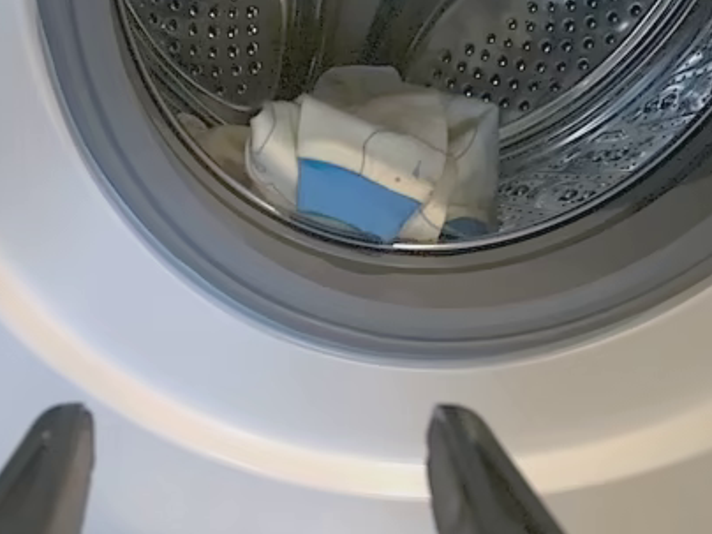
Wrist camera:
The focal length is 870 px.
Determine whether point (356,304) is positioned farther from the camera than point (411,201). no
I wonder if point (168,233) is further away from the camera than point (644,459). no
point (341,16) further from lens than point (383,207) yes
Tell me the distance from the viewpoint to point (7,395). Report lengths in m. approximately 0.395 m
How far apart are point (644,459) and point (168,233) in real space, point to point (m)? approximately 0.248 m
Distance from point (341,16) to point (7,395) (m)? approximately 0.397 m
